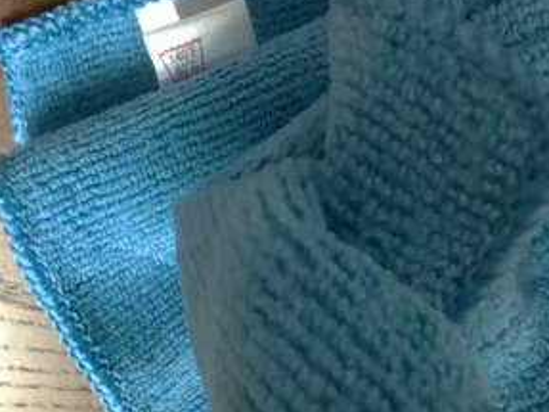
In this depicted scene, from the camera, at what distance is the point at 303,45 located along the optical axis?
0.404ft

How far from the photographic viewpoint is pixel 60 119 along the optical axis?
5.06 inches

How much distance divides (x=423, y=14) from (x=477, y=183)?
0.024 m

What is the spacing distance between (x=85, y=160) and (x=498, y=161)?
0.075 metres

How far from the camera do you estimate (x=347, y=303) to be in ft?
0.231

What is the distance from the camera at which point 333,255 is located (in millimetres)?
75

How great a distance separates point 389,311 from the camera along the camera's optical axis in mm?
70

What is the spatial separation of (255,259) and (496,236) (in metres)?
0.031

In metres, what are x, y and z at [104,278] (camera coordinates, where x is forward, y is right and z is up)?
(0.123, -0.034, -0.015)

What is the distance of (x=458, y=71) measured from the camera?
0.271 ft

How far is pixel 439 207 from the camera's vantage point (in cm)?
8.2

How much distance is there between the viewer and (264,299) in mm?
75

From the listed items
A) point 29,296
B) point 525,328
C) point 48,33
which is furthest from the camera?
point 29,296

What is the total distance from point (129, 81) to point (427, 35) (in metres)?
0.067

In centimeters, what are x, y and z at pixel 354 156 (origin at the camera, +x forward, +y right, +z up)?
(8.7, 1.1, 0.7)

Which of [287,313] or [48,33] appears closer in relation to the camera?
[287,313]

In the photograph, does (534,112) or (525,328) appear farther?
(525,328)

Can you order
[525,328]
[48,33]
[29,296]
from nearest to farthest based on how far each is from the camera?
[525,328], [48,33], [29,296]

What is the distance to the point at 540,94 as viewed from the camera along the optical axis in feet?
0.257

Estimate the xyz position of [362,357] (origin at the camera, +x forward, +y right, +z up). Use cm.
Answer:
(6.7, 1.0, -1.7)

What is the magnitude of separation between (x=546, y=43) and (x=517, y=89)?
20 mm

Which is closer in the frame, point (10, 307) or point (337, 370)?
point (337, 370)
